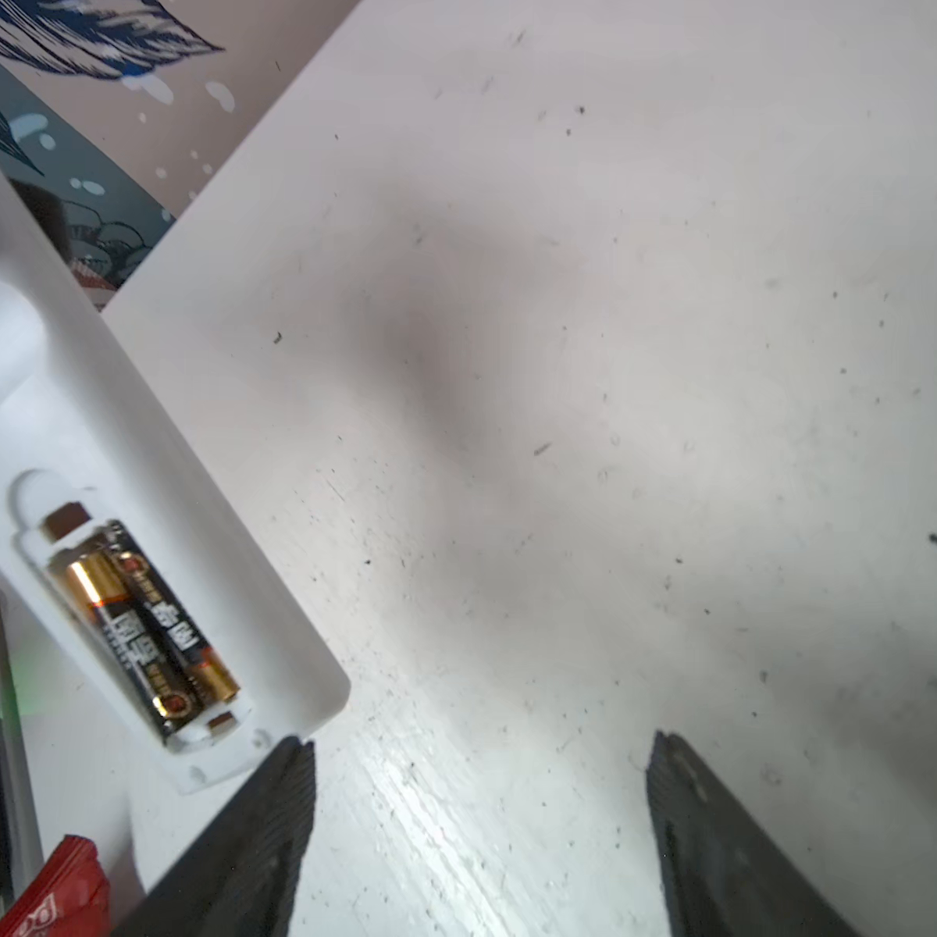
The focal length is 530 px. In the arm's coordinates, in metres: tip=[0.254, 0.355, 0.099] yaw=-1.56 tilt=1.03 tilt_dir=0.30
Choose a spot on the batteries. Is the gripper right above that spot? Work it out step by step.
Batteries: at (145, 625)
Going straight down, the gripper lands at: (598, 762)
Offset right in the picture ≈ -0.076 m
Offset up in the picture ≈ 0.027 m
Picture right, in the arm's axes = (cos(yaw), sin(yaw)) = (cos(-1.56), sin(-1.56)) = (0.011, -1.000)
Picture up, in the arm's axes = (-sin(yaw), cos(yaw)) = (1.000, 0.011)
Move = offset right × picture right + offset up × picture up = -0.076 × (0.011, -1.000) + 0.027 × (1.000, 0.011) = (0.026, 0.076) m
New position = tip + move = (0.254, 0.355) + (0.026, 0.076) = (0.280, 0.431) m
Distance to move = √(0.026² + 0.076²) = 0.080 m
Lined up (within 0.02 m)? 0.080 ≥ 0.02, so no
